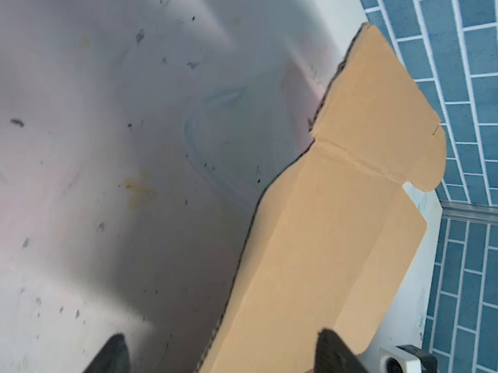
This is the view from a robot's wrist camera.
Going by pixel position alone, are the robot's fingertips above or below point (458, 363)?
above
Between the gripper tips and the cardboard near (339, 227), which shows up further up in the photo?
the cardboard near (339, 227)
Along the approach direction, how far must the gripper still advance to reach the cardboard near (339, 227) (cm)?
8.9
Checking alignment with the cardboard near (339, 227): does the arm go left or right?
right
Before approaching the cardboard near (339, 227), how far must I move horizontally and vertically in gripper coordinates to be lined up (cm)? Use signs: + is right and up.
(6.8, -3.3)
